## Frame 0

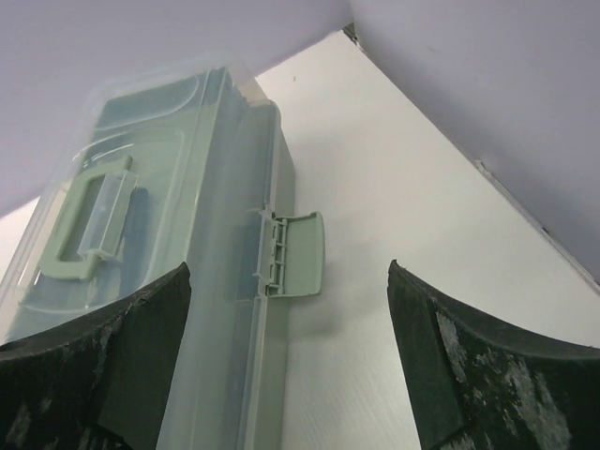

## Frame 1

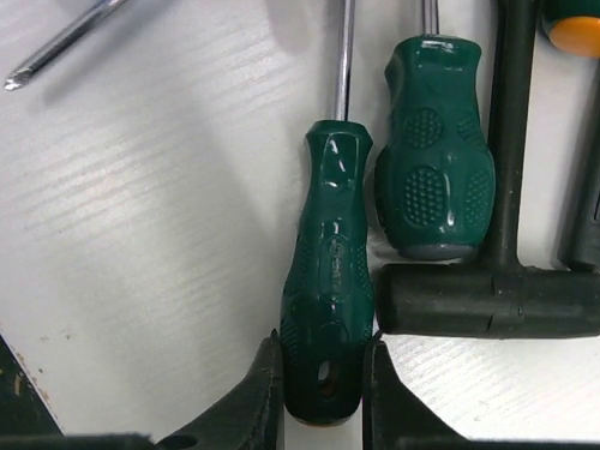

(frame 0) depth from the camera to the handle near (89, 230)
30.8 centimetres.
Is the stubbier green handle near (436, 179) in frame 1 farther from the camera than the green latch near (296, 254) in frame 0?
No.
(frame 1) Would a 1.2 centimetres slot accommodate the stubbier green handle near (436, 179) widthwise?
No.
